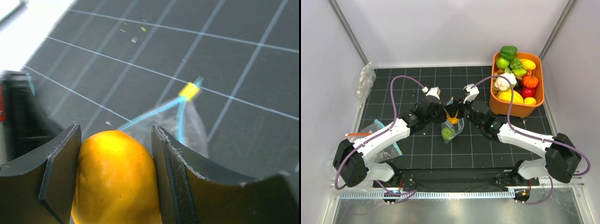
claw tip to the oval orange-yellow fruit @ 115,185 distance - 4.2 centimetres
